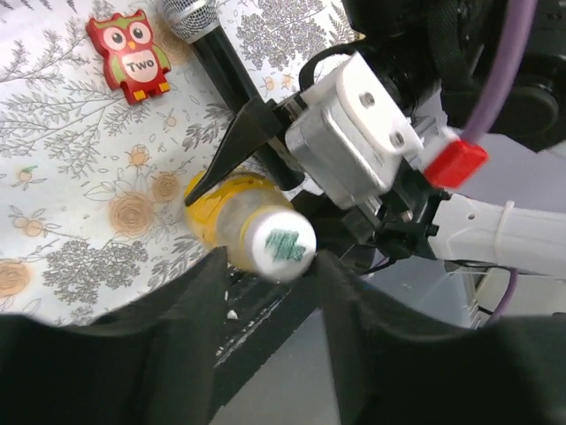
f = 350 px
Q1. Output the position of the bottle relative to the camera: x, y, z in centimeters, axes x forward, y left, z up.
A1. [16.5, 1.5, 0.0]

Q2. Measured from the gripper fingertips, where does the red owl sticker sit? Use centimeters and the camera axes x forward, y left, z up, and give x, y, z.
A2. [14.7, 11.9, 14.8]

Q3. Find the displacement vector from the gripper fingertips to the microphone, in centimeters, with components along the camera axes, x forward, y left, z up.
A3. [15.0, 7.1, 18.8]

